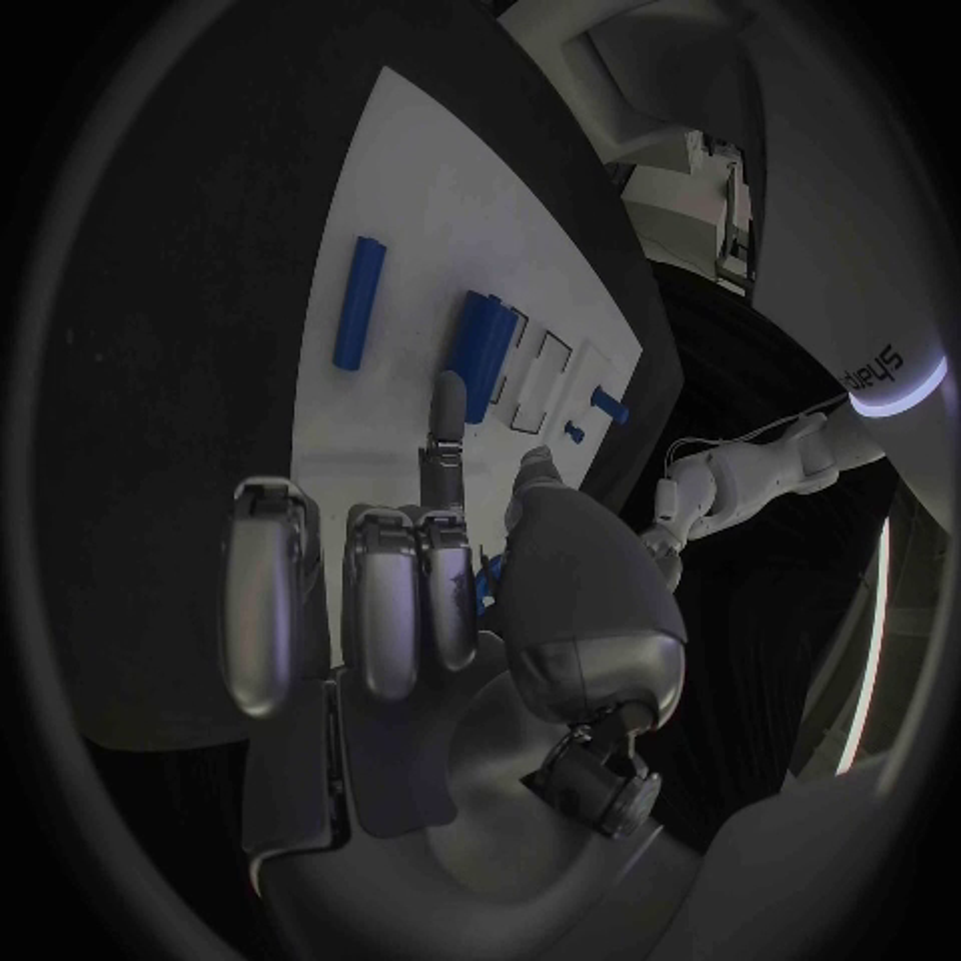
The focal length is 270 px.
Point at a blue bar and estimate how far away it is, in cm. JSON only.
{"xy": [369, 255], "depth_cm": 10.1}
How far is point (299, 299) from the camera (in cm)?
10.7
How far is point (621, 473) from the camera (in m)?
0.495
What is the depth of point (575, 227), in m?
0.172
